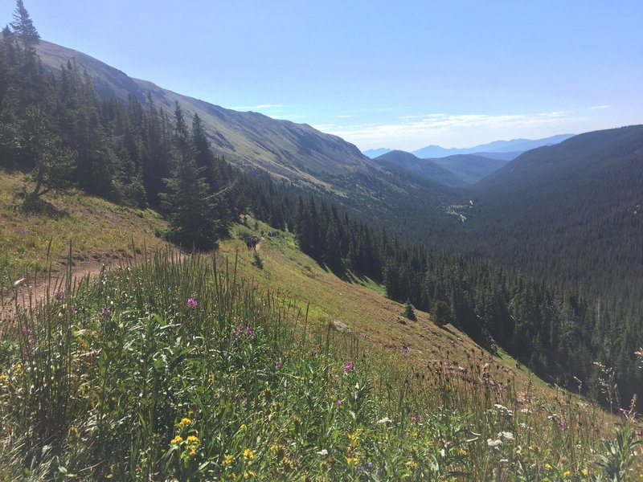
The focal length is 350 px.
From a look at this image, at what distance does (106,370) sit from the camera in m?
3.12

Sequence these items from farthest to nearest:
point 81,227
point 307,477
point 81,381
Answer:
1. point 81,227
2. point 81,381
3. point 307,477

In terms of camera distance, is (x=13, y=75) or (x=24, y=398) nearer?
(x=24, y=398)

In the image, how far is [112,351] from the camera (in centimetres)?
330

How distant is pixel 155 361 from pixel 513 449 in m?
3.50

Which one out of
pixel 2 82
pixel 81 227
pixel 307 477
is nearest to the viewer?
pixel 307 477

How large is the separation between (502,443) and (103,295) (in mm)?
7083

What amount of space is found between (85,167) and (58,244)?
25662 millimetres

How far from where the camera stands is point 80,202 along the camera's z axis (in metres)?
31.0

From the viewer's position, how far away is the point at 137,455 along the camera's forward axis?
2.96m

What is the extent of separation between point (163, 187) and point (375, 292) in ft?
157

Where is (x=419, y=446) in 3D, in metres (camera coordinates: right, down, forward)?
(1.04, 2.16, 3.70)

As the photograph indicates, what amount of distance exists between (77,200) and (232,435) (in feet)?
117

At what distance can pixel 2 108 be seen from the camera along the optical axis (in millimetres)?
42125

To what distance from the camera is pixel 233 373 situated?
449 centimetres

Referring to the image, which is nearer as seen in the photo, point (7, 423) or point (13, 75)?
point (7, 423)

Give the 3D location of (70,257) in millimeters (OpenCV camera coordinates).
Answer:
(-3161, 207, 4434)

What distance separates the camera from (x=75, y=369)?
12.0 feet

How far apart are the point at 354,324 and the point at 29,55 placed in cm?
6542

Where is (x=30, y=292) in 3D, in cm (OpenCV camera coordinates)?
(-359, 63, 434)

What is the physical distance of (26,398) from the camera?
10.4 feet

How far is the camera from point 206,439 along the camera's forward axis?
2938mm

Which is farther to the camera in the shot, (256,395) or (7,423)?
(256,395)
